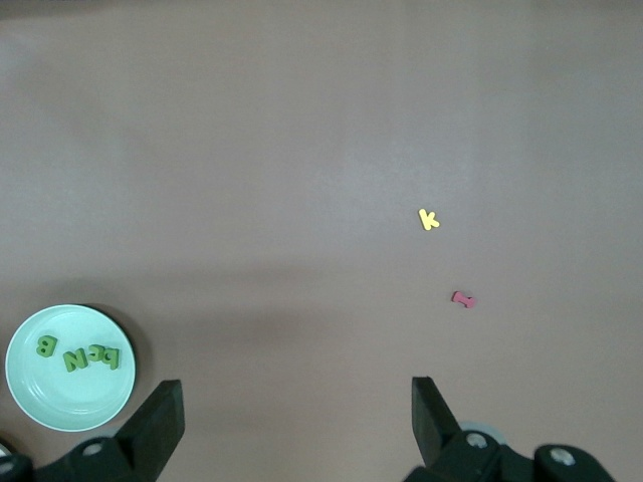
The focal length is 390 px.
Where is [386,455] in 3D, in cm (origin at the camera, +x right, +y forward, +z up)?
(10.1, 62.0, -34.2)

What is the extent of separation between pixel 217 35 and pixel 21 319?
545 mm

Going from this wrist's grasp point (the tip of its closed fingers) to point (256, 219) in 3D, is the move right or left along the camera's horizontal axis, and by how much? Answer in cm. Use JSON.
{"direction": "left", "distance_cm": 9.2}

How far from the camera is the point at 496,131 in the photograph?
0.589 m

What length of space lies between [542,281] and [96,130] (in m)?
0.731

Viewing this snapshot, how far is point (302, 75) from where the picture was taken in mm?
590

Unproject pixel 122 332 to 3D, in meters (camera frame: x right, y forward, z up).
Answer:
(-0.308, 0.591, -0.138)

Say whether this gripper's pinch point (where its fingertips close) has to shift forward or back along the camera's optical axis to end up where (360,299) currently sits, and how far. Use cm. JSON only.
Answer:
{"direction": "forward", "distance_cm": 44.2}

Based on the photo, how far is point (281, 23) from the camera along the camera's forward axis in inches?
23.07

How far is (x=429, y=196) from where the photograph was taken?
59.6 cm

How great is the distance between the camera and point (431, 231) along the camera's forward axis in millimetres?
599

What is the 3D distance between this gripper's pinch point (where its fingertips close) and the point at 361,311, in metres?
0.451

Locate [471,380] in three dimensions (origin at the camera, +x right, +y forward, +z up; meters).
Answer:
(0.234, 0.611, -0.217)

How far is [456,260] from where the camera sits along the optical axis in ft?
1.970

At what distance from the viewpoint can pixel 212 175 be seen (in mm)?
600

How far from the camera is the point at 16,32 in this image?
0.592 m

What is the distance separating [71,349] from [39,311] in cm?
8.1

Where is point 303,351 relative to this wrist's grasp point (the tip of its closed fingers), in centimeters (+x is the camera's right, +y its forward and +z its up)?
(-2.0, 44.8, -11.2)

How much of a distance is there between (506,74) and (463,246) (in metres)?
0.268

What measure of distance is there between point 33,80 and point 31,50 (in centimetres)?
4.5

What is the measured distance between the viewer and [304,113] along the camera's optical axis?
23.33 inches

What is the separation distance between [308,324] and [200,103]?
0.380m
